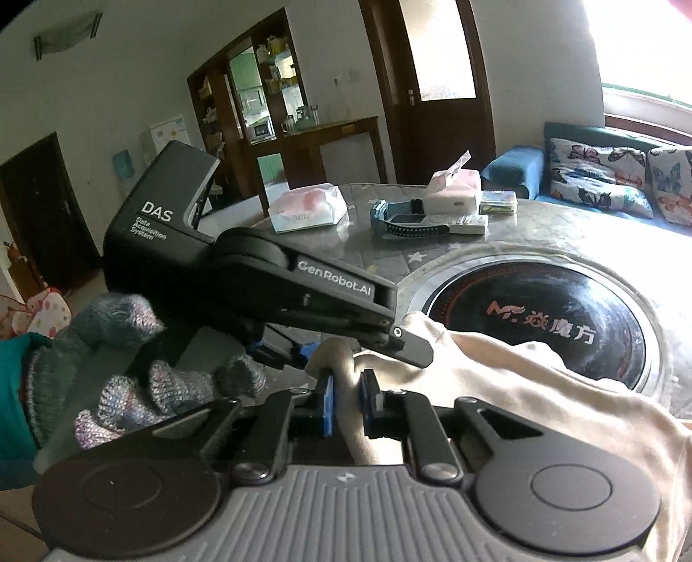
How far does the point at column 527, row 197 lie from the point of view of this shot?
112.4 cm.
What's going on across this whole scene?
In a home living room, two black gripper devices are at work on a pale cloth lying on a grey table with a round black panel set into it. A gloved hand is next to one of the devices, and tissue packs and a watch-like strap sit further back on the table. Behind are a blue sofa with patterned cushions, dark wooden doors and a wooden shelf and counter.
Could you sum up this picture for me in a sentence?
A black gripper device marked GenRobot.AI and a gloved hand are handling a cream-coloured cloth on a table in a living room.
From the camera, how far is the point at column 366, row 226?
52.9 cm.
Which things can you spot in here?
Grippers, gloved hand, cloth, table, tissues, watch-like strap, sofa, cushions, doors
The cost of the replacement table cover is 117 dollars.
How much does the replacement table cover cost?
117 dollars
Say the depth of the point at column 570, row 308.
26.8 cm.
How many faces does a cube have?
A cube has six faces.
Depth comparison between the point at column 530, row 348 and the cloth at pixel column 541, row 389: which is farther?
The point at column 530, row 348.
